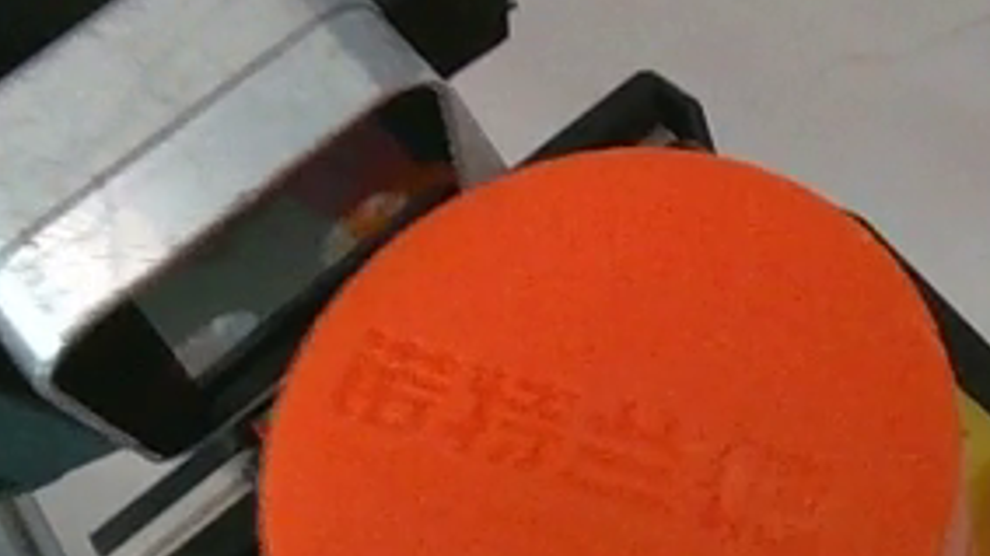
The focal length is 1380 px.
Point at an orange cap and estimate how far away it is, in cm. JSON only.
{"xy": [613, 515], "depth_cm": 8.4}
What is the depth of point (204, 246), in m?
0.111
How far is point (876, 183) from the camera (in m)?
0.470
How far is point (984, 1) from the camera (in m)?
0.475
